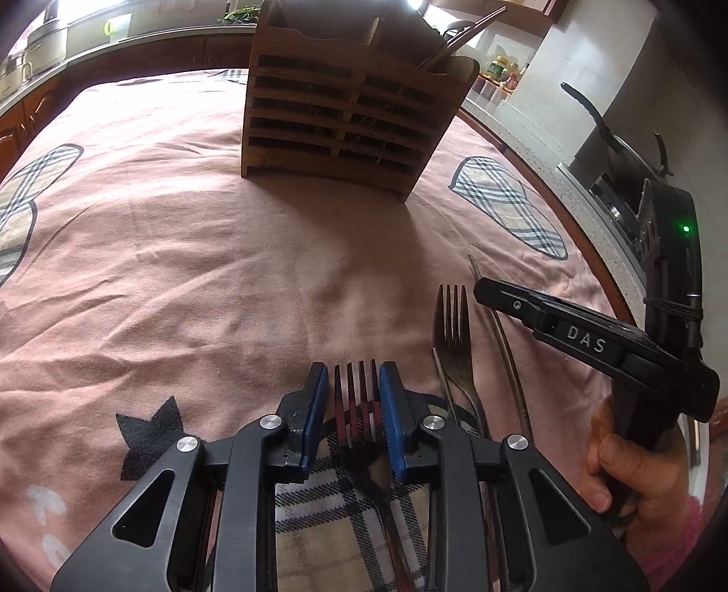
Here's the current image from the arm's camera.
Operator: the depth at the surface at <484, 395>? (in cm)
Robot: 14.3 cm
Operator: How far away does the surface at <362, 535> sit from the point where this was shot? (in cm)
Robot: 8.9 cm
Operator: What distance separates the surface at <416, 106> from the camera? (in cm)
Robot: 15.6 cm
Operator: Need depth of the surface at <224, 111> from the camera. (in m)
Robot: 0.237 m
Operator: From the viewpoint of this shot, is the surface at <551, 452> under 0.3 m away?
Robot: yes
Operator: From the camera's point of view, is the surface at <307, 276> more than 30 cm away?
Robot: no
